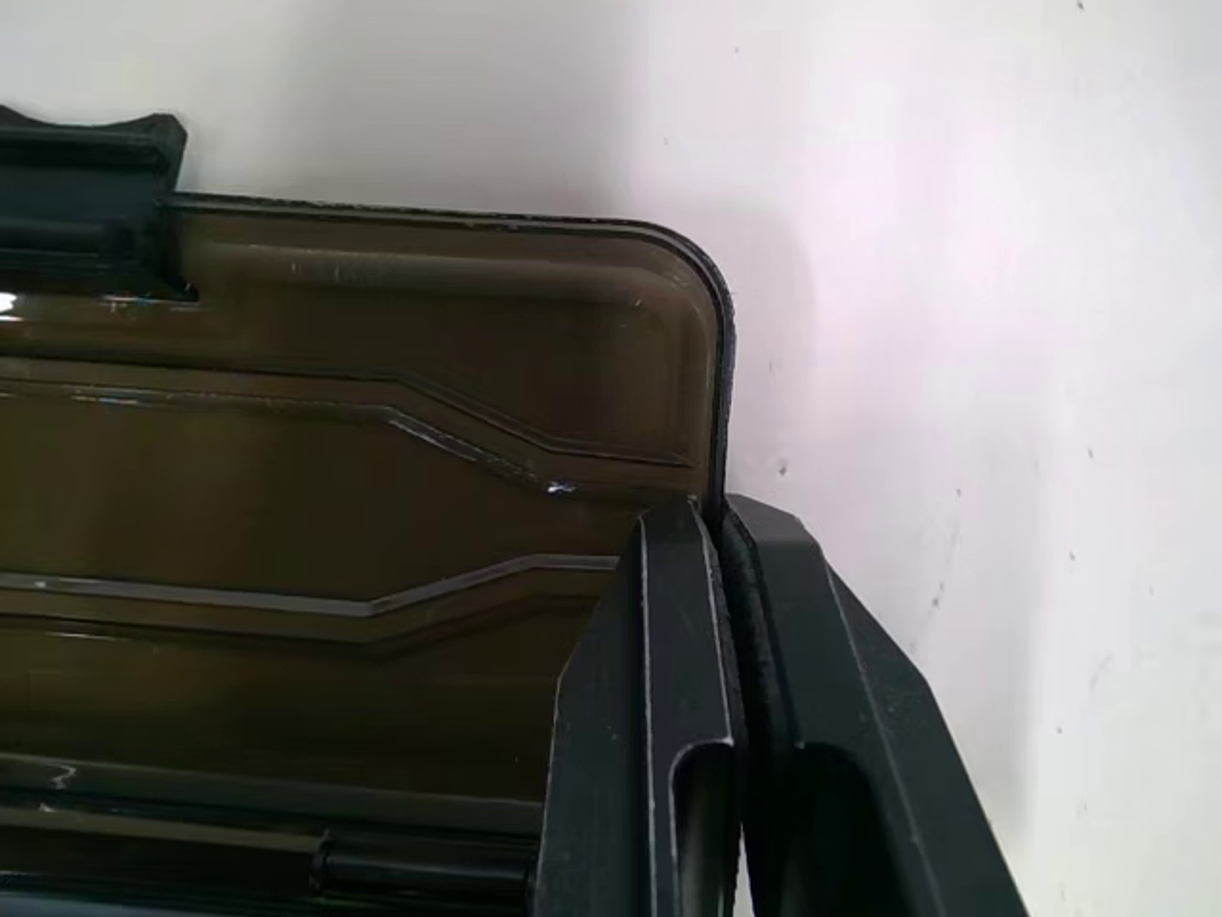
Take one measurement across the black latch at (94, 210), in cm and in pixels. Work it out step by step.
Physical span: about 2.3 cm
Endpoints: (94, 127), (94, 293)
Apparent span = 293 - 127 = 166 px
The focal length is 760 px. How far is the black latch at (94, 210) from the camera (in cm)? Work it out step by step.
Depth = focal length * physical span / apparent span = 760 * 2.3 / 166 = 10.5 cm
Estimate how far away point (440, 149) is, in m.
0.112
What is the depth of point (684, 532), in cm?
7.8
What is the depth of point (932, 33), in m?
0.114
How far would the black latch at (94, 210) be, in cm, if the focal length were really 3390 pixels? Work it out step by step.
Depth = focal length * physical span / apparent span = 3390 * 2.3 / 166 = 47.0 cm
